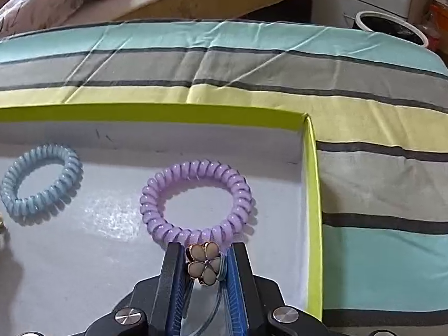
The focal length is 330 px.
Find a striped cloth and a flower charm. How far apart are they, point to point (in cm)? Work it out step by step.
Striped cloth: pixel (422, 250), depth ≈ 12.9 cm
Flower charm: pixel (203, 257), depth ≈ 12.1 cm
Difference across the image ≈ 10.7 cm
Depth difference = 12.9 - 12.1 = 0.8 cm
Straight-line distance = sqrt(difference across the image^2 + depth difference^2) = sqrt(10.7^2 + 0.8^2) = 10.7 cm
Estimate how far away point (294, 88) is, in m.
0.217
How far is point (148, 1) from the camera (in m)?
0.735
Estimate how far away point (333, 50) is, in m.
0.247
